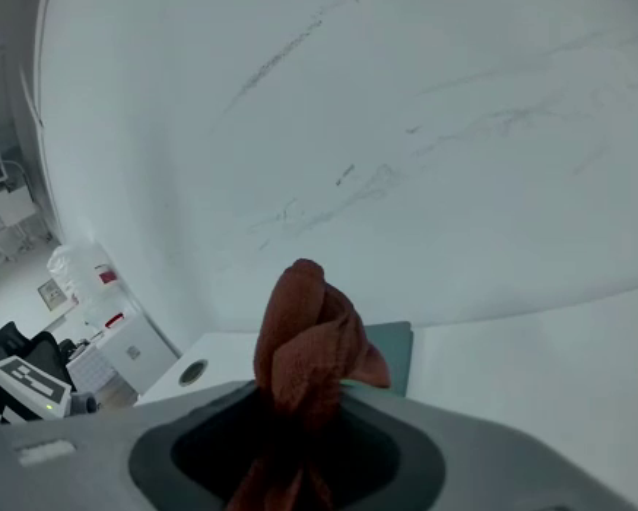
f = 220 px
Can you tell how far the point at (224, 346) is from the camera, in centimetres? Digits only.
38.4
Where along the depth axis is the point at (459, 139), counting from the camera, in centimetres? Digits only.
15.8
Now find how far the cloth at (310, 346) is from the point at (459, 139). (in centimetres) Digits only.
18.9
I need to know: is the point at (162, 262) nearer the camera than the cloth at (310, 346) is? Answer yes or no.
no
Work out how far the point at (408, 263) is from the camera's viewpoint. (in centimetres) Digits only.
22.2
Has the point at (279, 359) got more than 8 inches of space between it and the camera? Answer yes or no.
no
